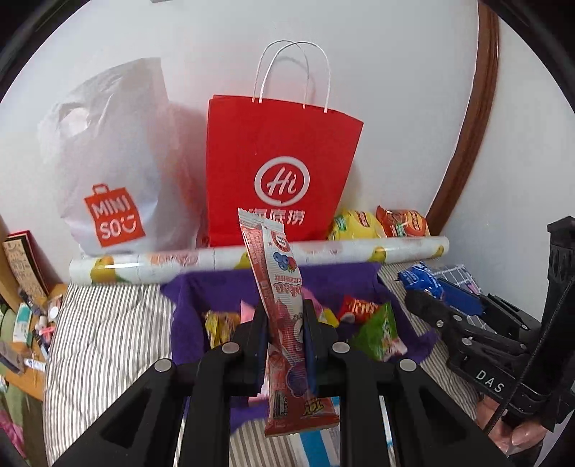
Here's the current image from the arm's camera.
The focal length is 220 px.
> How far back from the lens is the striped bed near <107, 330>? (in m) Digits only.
0.234
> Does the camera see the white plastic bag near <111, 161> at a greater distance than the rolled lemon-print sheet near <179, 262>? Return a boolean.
False
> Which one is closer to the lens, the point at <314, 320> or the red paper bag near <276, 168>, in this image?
point at <314, 320>
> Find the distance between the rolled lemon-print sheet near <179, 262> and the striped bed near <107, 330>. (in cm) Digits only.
16.2
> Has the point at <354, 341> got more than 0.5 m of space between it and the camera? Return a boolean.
False
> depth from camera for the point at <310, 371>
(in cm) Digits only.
7.5
